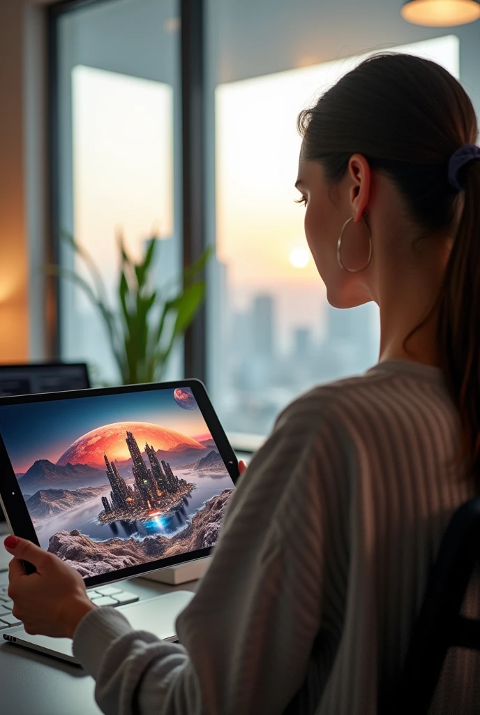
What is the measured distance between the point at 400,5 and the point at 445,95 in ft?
7.93

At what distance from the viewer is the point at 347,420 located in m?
0.72

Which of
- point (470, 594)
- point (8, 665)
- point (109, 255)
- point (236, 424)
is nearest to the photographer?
point (470, 594)

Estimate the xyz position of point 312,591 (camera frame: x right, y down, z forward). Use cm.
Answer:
(7, 21, 70)

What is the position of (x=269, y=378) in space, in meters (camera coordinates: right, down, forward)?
(0.13, 0.09, 3.47)

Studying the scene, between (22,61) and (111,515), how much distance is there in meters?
4.03

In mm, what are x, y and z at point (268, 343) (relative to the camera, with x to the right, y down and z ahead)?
(125, -63, 3465)

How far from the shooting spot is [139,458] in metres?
1.17

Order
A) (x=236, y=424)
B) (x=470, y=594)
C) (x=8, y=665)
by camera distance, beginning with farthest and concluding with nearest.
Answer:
1. (x=236, y=424)
2. (x=8, y=665)
3. (x=470, y=594)

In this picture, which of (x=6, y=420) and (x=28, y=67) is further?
(x=28, y=67)

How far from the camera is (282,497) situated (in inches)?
28.2

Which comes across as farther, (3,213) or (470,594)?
(3,213)

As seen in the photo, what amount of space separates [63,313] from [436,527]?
4119 millimetres

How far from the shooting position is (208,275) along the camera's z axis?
148 inches

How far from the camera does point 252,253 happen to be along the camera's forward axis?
3.52m

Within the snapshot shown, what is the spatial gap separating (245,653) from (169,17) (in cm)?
379

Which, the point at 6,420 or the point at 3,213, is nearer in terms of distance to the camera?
the point at 6,420

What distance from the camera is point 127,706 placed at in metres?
0.77

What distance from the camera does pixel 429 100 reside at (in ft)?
2.71

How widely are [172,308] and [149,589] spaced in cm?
232

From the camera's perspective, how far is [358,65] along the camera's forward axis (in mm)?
885

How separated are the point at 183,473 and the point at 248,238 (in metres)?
2.44

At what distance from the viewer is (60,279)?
467cm
